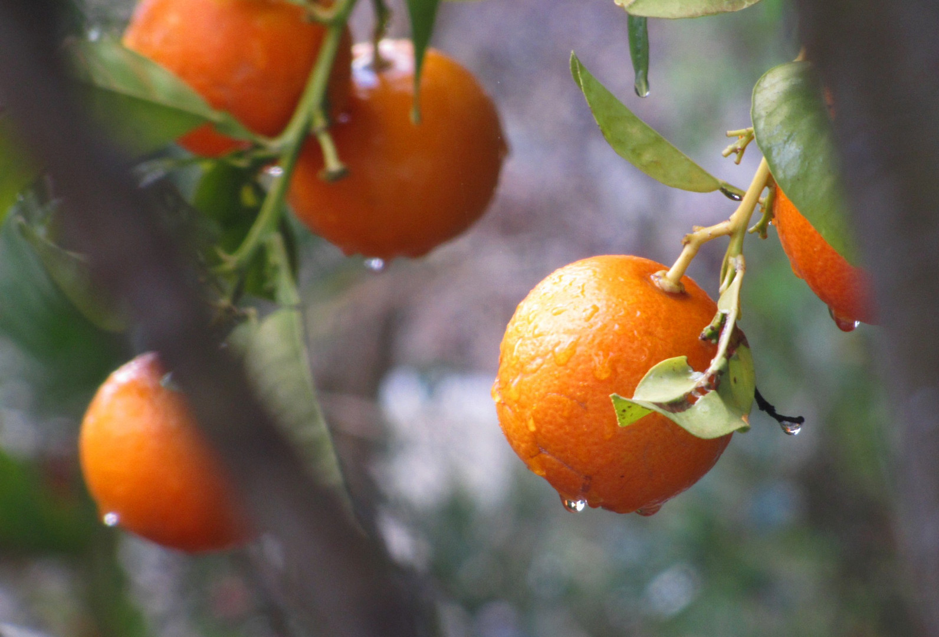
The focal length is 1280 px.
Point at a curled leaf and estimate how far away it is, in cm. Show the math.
Position in the image: (802, 148)
Edge pixels: (774, 68), (853, 263)
Apparent span = sqrt((853 - 774)^2 + (263 - 68)^2) = 210 px
Real span ≈ 4.9 cm
Depth = focal length * real span / apparent span = 1280 * 4.9 / 210 = 29.9 cm
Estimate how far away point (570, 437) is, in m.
0.32
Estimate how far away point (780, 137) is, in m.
0.30
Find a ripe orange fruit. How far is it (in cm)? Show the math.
Position in the image: (593, 365)
Edge pixels: (593, 256), (612, 510)
Apparent span = sqrt((612 - 593)^2 + (510 - 256)^2) = 255 px
Real span ≈ 6.4 cm
Depth = focal length * real span / apparent span = 1280 * 6.4 / 255 = 32.1 cm
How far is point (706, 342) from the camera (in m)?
0.32
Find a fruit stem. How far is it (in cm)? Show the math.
Position in the image: (716, 231)
Edge pixels: (663, 289), (768, 164)
Apparent span = sqrt((768 - 663)^2 + (289 - 164)^2) = 163 px
Real span ≈ 4.1 cm
Depth = focal length * real span / apparent span = 1280 * 4.1 / 163 = 32.2 cm
